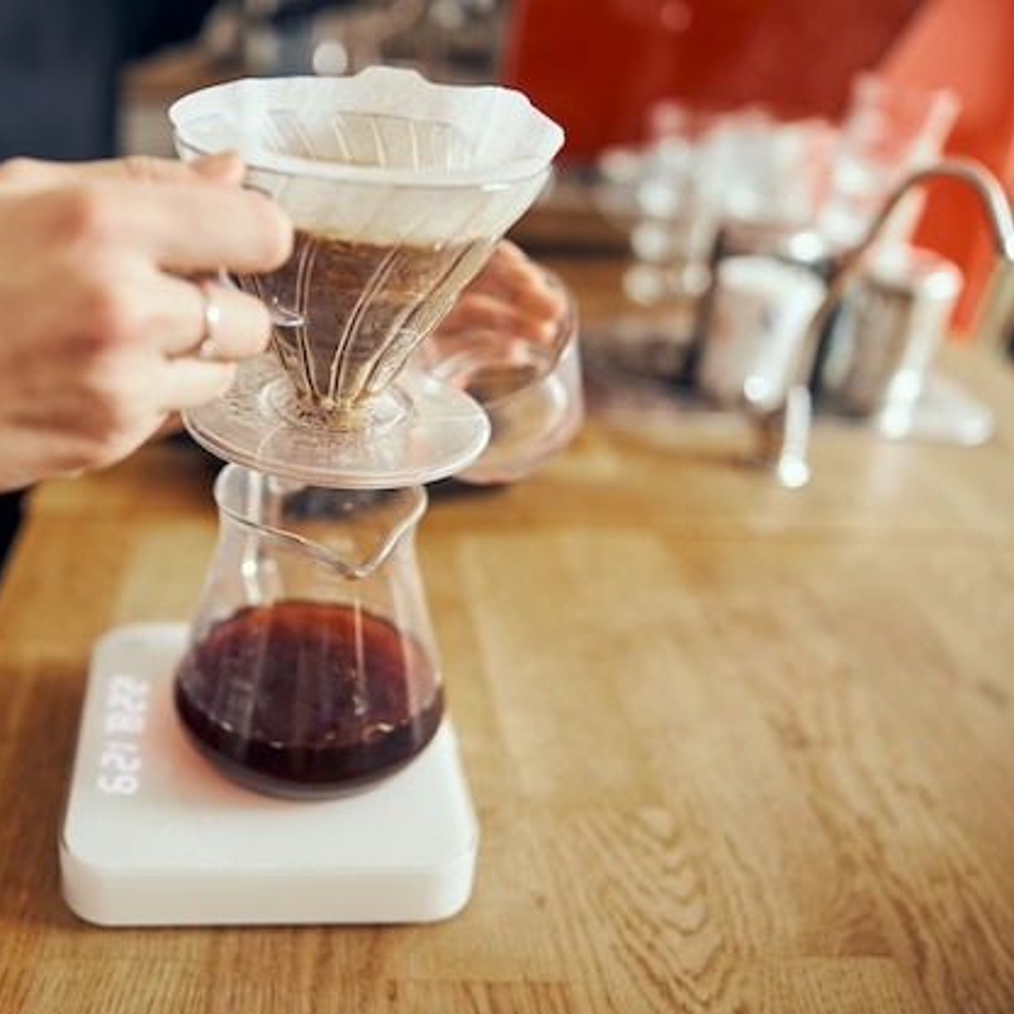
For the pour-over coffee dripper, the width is 12.5 cm.
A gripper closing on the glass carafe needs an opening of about 8.1 cm.
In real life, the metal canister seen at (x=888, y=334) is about 9.8 cm long.
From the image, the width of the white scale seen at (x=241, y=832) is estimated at 13.3 cm.
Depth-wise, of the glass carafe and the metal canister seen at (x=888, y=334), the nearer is the glass carafe.
